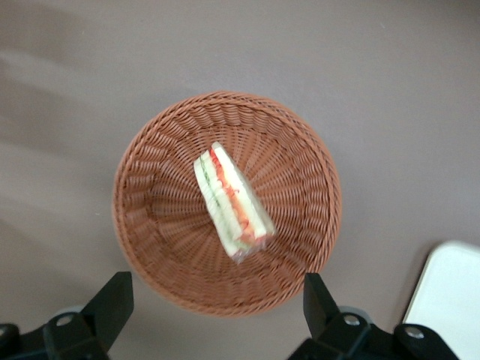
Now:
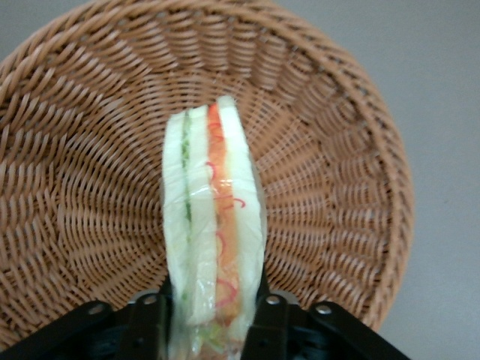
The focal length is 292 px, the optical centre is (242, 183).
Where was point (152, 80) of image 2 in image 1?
[179, 145]
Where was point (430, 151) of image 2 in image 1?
[343, 119]
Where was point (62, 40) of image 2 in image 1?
[139, 148]
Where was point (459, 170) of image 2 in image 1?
[365, 122]
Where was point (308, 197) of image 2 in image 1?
[282, 171]
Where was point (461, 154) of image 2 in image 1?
[362, 112]
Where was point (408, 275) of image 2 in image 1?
[361, 193]
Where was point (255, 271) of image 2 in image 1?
[255, 210]
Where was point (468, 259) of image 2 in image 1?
[394, 170]
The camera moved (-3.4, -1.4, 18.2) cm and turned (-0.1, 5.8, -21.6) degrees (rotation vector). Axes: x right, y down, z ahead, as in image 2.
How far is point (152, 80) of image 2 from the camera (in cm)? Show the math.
Match in image 1: (179, 145)
Lens distortion: small
With the camera's turn undone = (179, 145) rotated by (0.1, -5.8, 21.6) degrees = (167, 117)
Shift in y = 117 - 80 = 37 px
Pixels from centre = 117 - 183 = -66 px
Depth = (focal length · move down - pixels from centre · move ahead) / shift = (292 · (-1.4) - (-66) · 18.2) / 37 = (-408.8 - (-1201.2)) / 37 = 792.4 / 37 = 21.4 cm
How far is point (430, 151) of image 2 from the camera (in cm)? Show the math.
Match in image 1: (343, 119)
Lens distortion: small
With the camera's turn undone = (343, 119) rotated by (0.1, -5.8, 21.6) degrees = (327, 156)
Shift in x = 327 - 430 = -103 px
Pixels from centre = 327 - 242 = 85 px
Depth = (focal length · move right - pixels from centre · move ahead) / shift = (292 · (-3.4) - 85 · 18.2) / (-103) = (-992.8 - 1547) / (-103) = -2539.8 / (-103) = 24.7 cm
